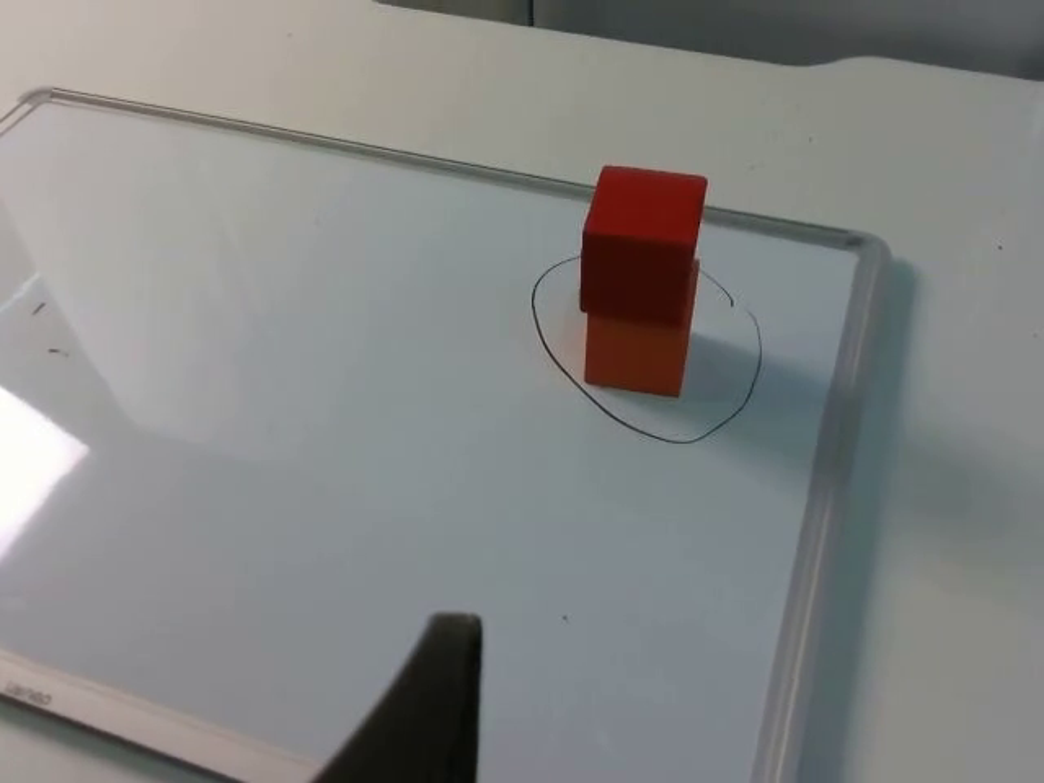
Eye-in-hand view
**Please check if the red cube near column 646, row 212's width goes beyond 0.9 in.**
yes

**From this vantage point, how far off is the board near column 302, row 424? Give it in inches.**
19.4

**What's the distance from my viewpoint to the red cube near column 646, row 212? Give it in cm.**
43.2

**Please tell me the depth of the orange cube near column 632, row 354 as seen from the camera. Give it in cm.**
48.0

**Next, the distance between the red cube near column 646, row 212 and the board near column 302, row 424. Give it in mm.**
197

